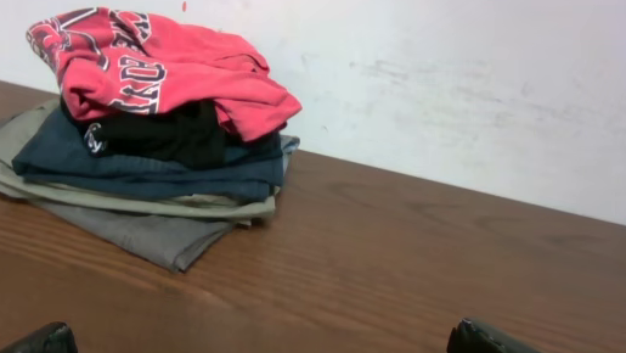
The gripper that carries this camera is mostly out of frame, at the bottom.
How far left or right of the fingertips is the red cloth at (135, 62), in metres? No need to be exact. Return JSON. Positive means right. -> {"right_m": -0.12}
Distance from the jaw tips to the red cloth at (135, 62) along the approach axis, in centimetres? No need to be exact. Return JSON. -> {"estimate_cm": 31}
